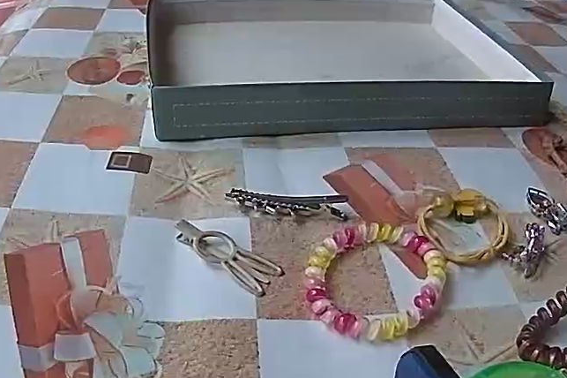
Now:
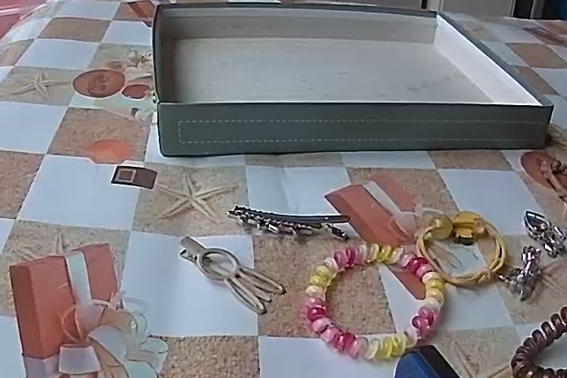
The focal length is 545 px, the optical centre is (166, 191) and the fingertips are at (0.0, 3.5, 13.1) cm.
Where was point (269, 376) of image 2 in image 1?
[268, 359]
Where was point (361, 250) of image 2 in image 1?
[360, 230]
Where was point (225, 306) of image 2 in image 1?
[222, 288]
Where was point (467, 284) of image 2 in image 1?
[470, 262]
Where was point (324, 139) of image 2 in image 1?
[321, 120]
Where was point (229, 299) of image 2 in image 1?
[227, 282]
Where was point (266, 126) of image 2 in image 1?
[262, 108]
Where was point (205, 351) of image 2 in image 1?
[203, 334]
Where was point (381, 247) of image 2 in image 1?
[381, 227]
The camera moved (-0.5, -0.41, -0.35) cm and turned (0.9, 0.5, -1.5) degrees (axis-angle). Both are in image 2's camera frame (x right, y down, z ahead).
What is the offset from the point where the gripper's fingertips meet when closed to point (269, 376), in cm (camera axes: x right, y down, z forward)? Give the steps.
Match in image 1: (268, 359)
Lens distortion: too large to triangulate
Depth ≈ 20.7 cm
Right of the camera ≈ 4.1 cm
Down from the camera ≈ 7.4 cm
From the fingertips = (right, down, depth) − fingertips = (4.1, 7.4, 20.7) − (0.0, 3.5, 13.1) = (4.1, 3.9, 7.6) cm
Between the fingers? no
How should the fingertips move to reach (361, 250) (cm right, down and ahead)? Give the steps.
Match in image 1: (360, 230)
Lens distortion: small
Corrected for the turn = (360, 230) rotated by (-0.9, -0.5, 1.5) degrees = (354, 243)
Disparity in x = 354 − 361 = -7 px, too small to triangulate
Depth ≈ 25.6 cm
Right of the camera ≈ 9.6 cm
Down from the camera ≈ 2.9 cm
From the fingertips = (right, down, depth) − fingertips = (9.6, 2.9, 25.6) − (0.0, 3.5, 13.1) = (9.6, -0.6, 12.5) cm
Between the fingers? no
